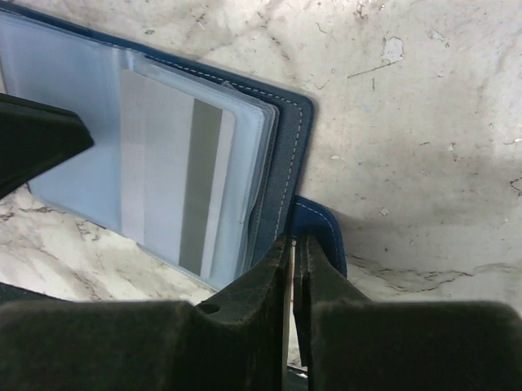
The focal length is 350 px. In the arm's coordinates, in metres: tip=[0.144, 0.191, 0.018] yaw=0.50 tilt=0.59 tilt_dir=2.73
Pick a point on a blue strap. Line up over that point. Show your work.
Blue strap: pixel (319, 229)
Spot straight below the gripper: (303, 232)
Gap right in the picture ≈ 0.008 m
Gap up in the picture ≈ 0.005 m
Picture right, in the arm's axes = (cos(yaw), sin(yaw)) = (cos(0.50), sin(0.50)) = (0.878, 0.479)
Picture up, in the arm's axes = (-sin(yaw), cos(yaw)) = (-0.479, 0.878)
Move = gap right · picture right + gap up · picture up = 0.008 · (0.878, 0.479) + 0.005 · (-0.479, 0.878) = (0.005, 0.008) m
New position = tip + move = (0.144, 0.191) + (0.005, 0.008) = (0.149, 0.199) m
Length of the move = √(0.005² + 0.008²) = 0.009 m
Lined up before moving (within 0.02 m)? 0.009 < 0.02, so yes
